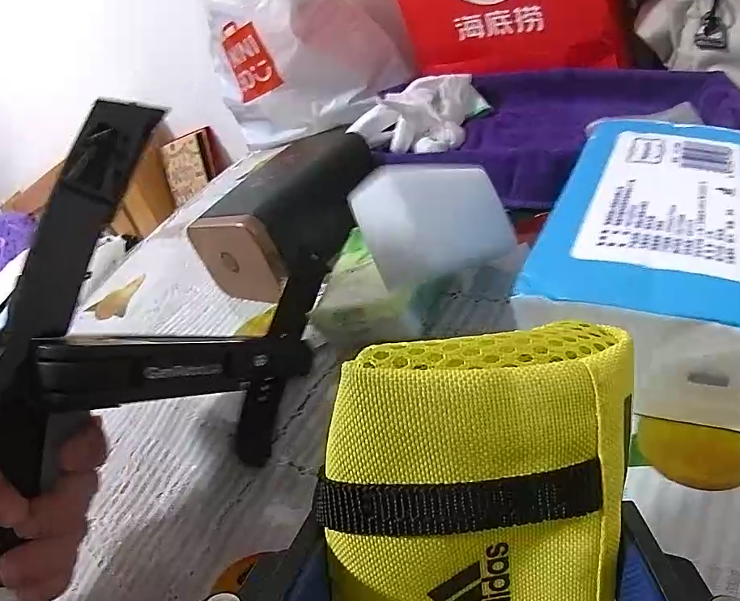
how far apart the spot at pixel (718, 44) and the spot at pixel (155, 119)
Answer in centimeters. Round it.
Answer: 44 centimeters
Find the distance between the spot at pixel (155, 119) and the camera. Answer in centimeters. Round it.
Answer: 16 centimeters
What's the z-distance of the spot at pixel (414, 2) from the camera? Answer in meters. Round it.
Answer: 0.49 meters
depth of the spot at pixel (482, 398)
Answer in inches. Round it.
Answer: 3 inches
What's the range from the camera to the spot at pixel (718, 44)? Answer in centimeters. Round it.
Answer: 32 centimeters
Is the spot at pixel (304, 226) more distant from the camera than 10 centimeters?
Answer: yes
